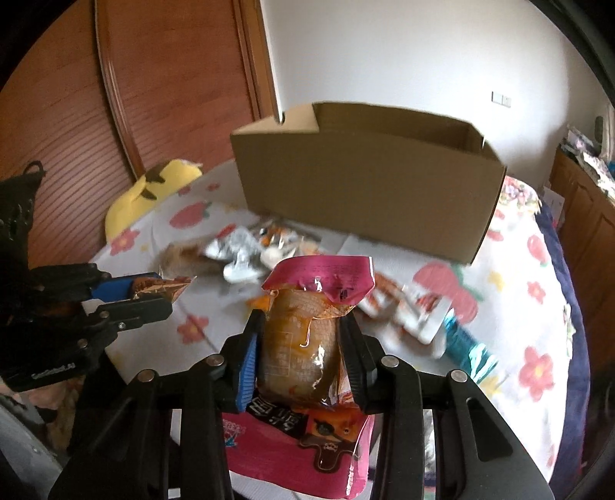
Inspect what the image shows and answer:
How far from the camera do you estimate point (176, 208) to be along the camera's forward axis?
39.2 centimetres

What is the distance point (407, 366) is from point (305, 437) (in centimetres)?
4.7

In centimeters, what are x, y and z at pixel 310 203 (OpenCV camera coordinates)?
(1.1, -6.1, 27.6)

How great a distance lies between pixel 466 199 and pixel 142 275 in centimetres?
28.5

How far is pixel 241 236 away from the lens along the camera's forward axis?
9.95 inches

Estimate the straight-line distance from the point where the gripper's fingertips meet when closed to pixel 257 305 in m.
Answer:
0.083

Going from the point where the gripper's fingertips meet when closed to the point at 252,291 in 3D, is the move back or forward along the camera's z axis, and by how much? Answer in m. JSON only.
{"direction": "forward", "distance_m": 0.102}

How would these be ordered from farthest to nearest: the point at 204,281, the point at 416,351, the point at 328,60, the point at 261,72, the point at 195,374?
the point at 261,72
the point at 328,60
the point at 204,281
the point at 416,351
the point at 195,374

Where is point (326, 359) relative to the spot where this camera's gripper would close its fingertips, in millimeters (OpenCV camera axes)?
(9, 6, -40)

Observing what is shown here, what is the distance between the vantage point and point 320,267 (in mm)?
118

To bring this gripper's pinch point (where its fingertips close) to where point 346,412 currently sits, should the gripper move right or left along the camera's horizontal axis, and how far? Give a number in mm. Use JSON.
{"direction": "right", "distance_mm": 17}

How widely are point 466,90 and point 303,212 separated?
1.858 metres

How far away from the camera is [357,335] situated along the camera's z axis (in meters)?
0.088

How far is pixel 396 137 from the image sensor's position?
176 mm

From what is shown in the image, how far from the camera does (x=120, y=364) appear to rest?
17.1 cm

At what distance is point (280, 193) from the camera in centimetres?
28.8

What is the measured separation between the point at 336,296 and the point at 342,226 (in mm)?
178

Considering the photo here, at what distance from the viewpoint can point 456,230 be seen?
203 millimetres

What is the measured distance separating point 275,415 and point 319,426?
0.061ft

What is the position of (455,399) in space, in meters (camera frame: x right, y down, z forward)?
(0.047, 0.044, 0.050)

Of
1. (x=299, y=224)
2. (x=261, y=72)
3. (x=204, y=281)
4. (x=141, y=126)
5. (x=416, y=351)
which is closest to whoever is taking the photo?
(x=416, y=351)

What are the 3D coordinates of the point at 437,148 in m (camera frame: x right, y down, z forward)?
(0.116, -0.091, 0.163)

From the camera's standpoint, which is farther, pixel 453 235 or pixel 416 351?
pixel 453 235

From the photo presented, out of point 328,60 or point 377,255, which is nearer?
point 377,255

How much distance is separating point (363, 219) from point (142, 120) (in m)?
0.831

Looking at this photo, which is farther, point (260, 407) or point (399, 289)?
point (399, 289)

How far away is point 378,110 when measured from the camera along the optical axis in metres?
0.351
